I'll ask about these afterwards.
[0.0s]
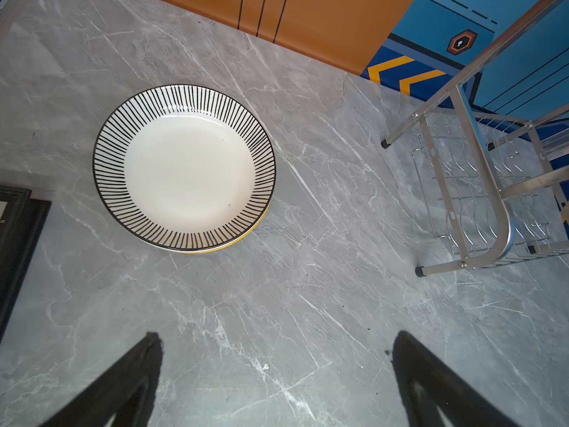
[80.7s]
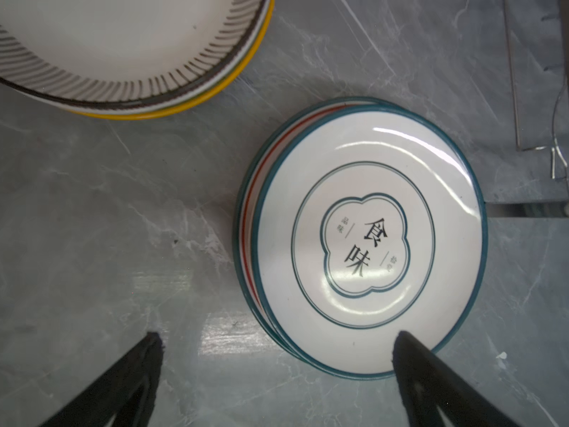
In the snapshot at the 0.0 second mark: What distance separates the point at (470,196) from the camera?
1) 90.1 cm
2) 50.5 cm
2)
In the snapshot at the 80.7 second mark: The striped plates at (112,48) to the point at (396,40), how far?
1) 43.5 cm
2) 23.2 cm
2)
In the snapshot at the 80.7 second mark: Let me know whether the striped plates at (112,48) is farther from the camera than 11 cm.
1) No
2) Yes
2)
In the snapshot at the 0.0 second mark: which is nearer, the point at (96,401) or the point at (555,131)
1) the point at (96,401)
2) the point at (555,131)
1)
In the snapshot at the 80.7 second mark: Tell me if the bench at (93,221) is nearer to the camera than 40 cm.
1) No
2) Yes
2)
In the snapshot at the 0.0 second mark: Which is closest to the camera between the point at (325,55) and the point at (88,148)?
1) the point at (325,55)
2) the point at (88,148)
2)
